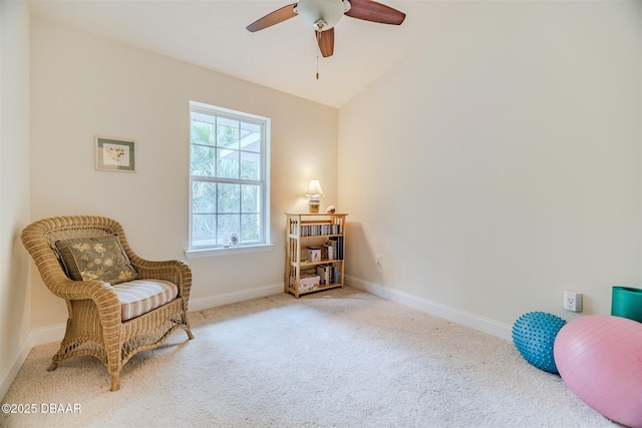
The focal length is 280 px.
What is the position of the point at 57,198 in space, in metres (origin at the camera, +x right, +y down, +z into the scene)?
(-2.01, -0.11, 2.16)

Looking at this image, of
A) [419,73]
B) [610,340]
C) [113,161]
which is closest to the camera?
[610,340]

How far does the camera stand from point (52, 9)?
6.65 ft

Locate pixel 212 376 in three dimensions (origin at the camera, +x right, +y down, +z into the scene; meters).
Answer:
(-0.67, 1.00, 1.74)

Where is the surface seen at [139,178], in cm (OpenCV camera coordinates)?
(-161, -31, 251)

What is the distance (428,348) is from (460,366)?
273 millimetres

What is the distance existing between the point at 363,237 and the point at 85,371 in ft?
9.26

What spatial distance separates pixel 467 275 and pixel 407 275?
2.12 ft

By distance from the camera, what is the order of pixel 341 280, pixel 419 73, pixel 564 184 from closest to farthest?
pixel 564 184 < pixel 419 73 < pixel 341 280

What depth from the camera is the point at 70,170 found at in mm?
2209

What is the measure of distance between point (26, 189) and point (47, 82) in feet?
2.71

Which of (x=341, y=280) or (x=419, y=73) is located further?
(x=341, y=280)

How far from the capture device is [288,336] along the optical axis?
7.53 ft

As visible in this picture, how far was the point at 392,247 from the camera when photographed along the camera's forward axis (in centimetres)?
323

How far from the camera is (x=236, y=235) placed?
312cm

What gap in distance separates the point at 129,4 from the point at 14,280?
6.70 feet

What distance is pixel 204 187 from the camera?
295 cm

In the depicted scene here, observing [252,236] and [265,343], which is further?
[252,236]

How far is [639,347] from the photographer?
4.36 feet

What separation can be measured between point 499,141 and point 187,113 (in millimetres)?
2827

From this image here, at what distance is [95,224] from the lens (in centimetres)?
220

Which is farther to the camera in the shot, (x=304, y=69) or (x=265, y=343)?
(x=304, y=69)

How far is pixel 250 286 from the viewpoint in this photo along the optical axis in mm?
3203
